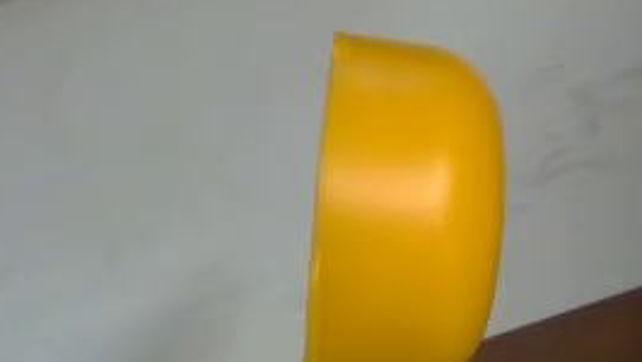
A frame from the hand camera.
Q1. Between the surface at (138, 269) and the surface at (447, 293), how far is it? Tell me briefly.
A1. It comes to 460 mm.

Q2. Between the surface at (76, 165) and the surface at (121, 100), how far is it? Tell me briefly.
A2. It comes to 53 mm.

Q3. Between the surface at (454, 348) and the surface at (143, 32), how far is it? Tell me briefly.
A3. It comes to 380 mm.

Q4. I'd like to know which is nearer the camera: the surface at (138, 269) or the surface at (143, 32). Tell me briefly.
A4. I'd say the surface at (143, 32).

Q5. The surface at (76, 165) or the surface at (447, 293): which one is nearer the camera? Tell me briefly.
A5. It looks like the surface at (447, 293) is nearer.

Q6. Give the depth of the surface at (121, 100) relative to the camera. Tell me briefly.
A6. Somewhere near 463 mm.

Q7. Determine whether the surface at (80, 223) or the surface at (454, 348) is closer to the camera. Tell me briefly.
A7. Going with the surface at (454, 348).

